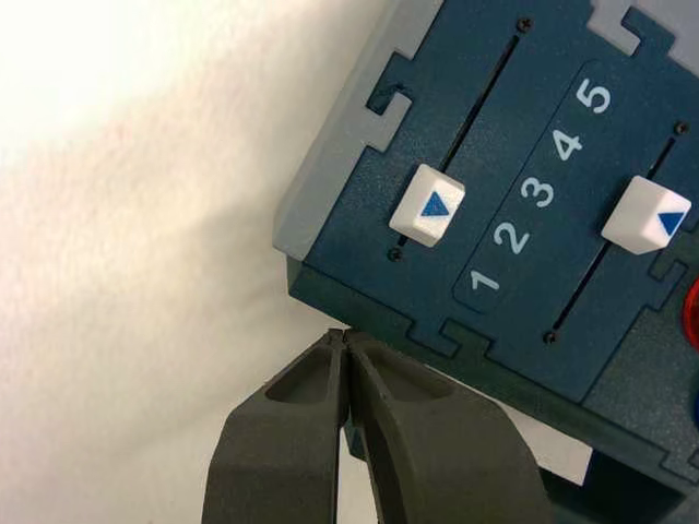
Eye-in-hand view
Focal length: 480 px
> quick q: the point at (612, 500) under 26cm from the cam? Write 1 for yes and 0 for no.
1
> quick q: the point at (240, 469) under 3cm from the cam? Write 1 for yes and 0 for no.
0
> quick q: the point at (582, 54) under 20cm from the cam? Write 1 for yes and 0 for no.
1
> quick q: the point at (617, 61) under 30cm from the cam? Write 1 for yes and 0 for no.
1
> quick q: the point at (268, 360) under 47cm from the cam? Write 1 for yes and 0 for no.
1
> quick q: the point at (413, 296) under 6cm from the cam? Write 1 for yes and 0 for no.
0
